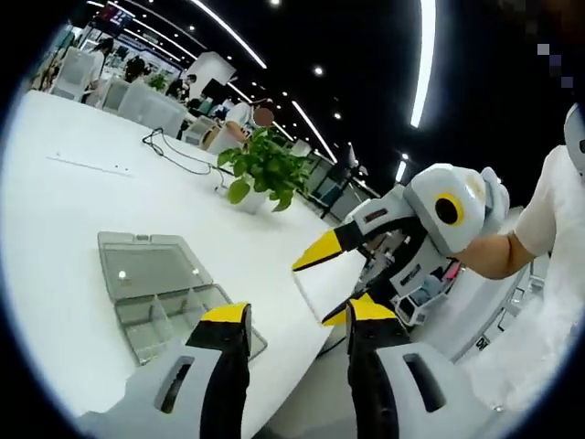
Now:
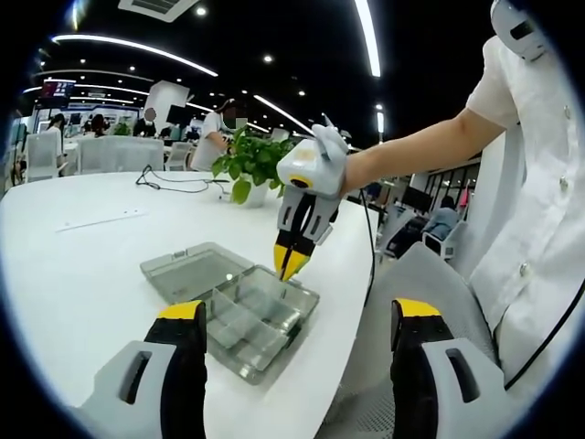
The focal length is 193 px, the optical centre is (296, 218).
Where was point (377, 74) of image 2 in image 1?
[415, 124]
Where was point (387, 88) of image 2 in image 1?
[420, 141]
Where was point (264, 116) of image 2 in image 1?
[294, 124]
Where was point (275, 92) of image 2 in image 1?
[312, 105]
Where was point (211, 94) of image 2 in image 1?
[253, 83]
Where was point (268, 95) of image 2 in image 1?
[305, 105]
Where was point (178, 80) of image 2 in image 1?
[228, 58]
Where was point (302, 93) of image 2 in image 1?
[337, 116]
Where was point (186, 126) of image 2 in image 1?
[218, 104]
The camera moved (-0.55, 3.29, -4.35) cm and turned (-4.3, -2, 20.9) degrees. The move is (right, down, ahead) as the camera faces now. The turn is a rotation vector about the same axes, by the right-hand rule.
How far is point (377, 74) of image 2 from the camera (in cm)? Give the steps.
Match in image 1: (415, 124)
Lens distortion: too large to triangulate
Depth by eye ≈ 216.8 cm
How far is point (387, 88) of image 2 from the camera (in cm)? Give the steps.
Match in image 1: (420, 141)
Lens distortion: too large to triangulate
Depth by eye ≈ 270.6 cm
